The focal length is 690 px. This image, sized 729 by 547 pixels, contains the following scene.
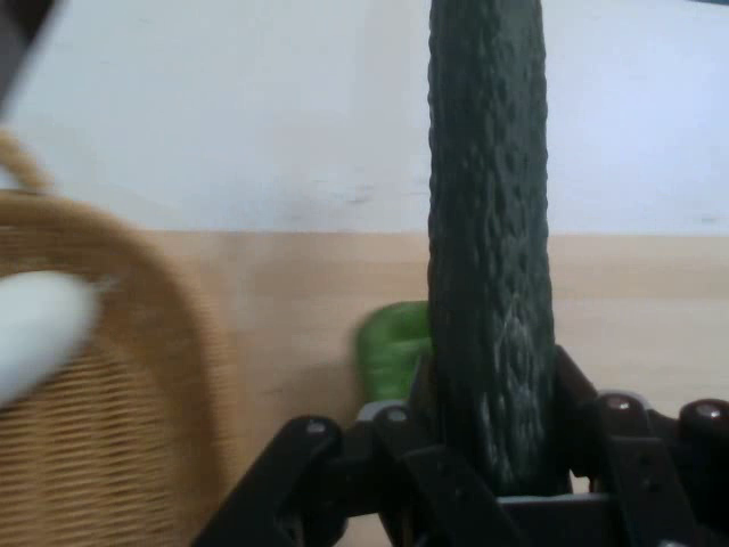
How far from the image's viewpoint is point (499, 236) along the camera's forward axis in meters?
0.15

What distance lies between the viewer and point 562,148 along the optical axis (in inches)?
18.60

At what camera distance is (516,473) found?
0.456 feet

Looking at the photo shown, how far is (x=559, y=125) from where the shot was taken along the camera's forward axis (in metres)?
0.48

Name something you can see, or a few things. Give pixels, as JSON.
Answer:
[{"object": "cucumber", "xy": [489, 251]}, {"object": "pepper", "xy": [392, 349]}]

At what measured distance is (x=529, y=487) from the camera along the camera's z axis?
0.457 feet

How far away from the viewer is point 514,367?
5.65 inches

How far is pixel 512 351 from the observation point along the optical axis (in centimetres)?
14.4
